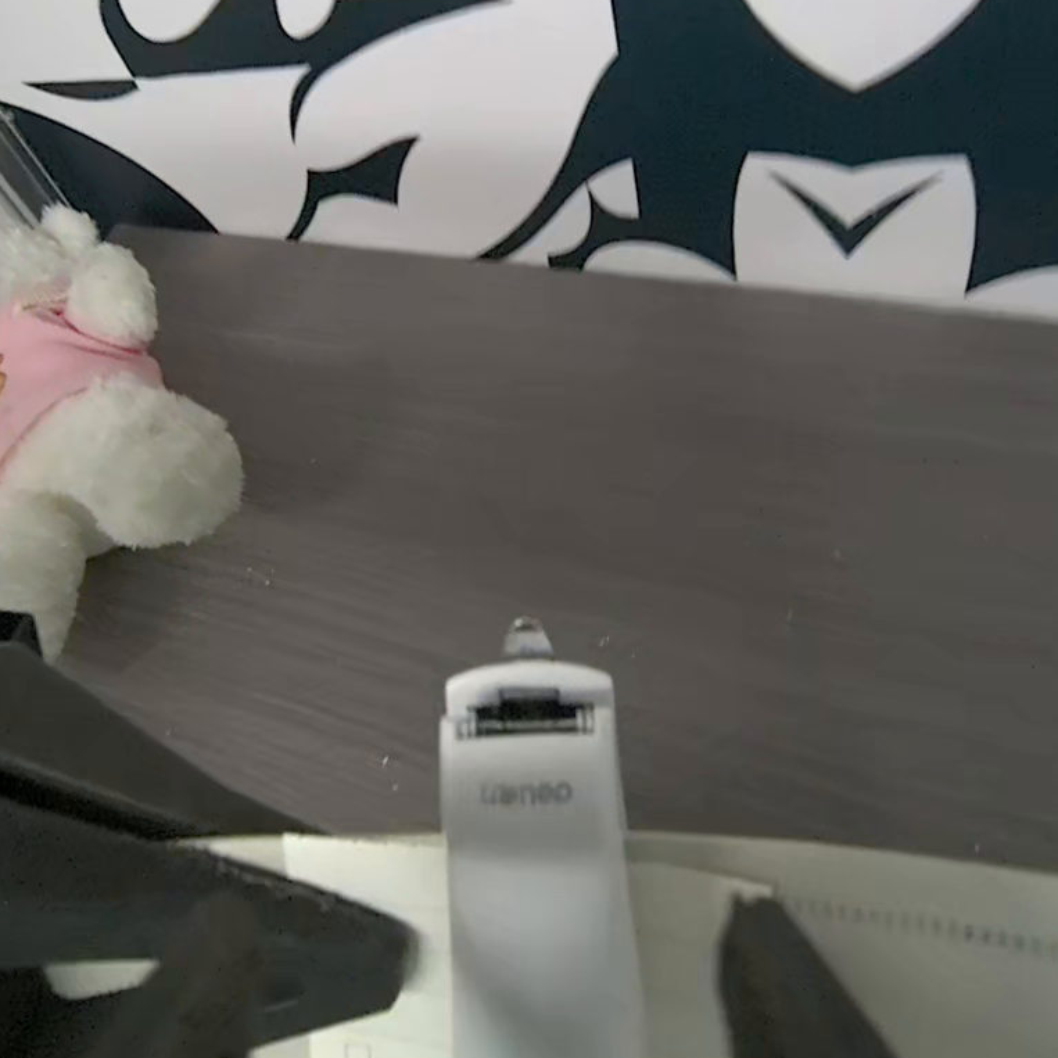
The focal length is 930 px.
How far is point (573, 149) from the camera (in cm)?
51.0
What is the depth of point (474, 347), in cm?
57.4
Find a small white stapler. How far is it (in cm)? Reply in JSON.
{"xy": [551, 1022], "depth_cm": 10.9}
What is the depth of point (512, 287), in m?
0.598
